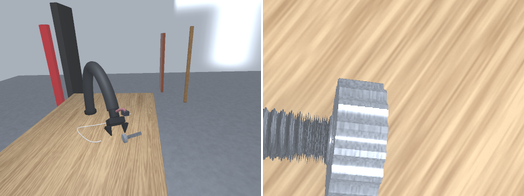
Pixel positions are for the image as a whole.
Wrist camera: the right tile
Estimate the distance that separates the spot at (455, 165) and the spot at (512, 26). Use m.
about 0.080m
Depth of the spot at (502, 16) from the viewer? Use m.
about 0.181m
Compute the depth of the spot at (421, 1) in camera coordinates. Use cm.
about 17.2cm
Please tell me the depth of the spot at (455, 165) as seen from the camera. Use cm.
about 15.8cm
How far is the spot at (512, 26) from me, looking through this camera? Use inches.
about 7.1in
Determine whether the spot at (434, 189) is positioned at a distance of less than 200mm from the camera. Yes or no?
yes
